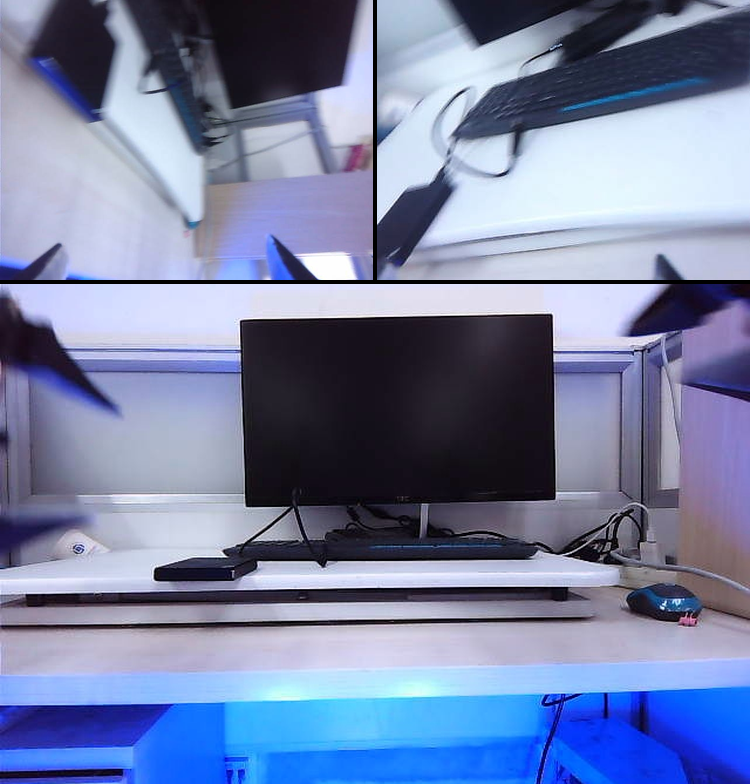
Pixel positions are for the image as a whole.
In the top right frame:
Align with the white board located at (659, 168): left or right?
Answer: right
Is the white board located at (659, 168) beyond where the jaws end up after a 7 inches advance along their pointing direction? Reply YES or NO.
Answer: YES.
